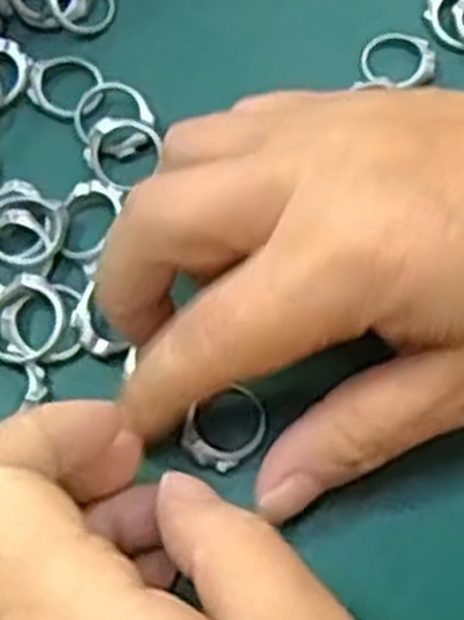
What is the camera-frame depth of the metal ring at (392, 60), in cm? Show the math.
Edges: (359, 61), (437, 61)
Actual span parallel to the image plane: about 2.3 cm
Span in the image = 437 - 359 = 78 px
Focal length: about 1060 px
Distance = focal length * actual span / span in the image = 1060 * 2.3 / 78 = 31.3 cm
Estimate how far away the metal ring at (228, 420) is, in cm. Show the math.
Edges: (189, 459), (262, 403)
Actual span parallel to the image plane: about 2.3 cm
Span in the image = sqrt((262 - 189)^2 + (459 - 403)^2) = 92 px
Distance = focal length * actual span / span in the image = 1060 * 2.3 / 92 = 26.5 cm
